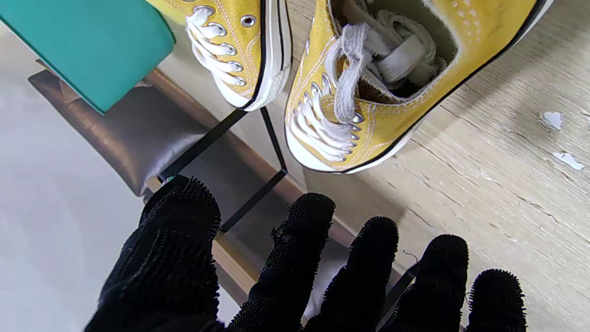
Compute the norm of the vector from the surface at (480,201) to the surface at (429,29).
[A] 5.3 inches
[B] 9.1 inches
A
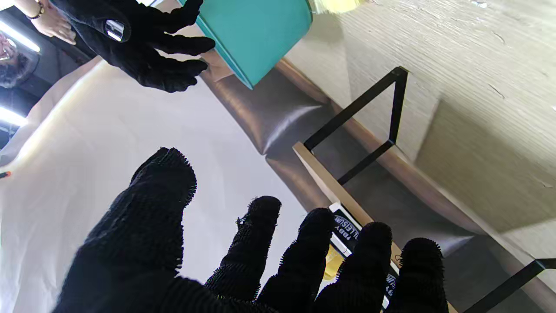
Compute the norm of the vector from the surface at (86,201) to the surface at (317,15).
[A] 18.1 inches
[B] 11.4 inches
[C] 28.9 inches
C
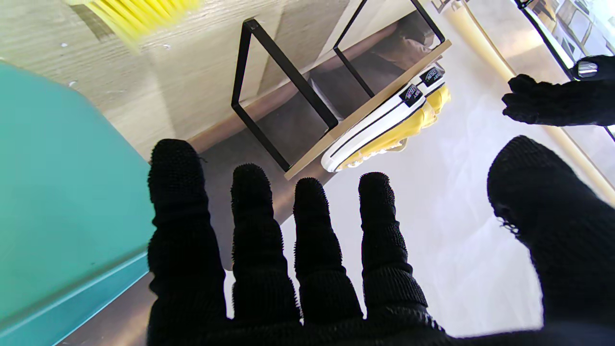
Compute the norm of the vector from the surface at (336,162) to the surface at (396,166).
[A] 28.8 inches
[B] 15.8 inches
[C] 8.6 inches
C
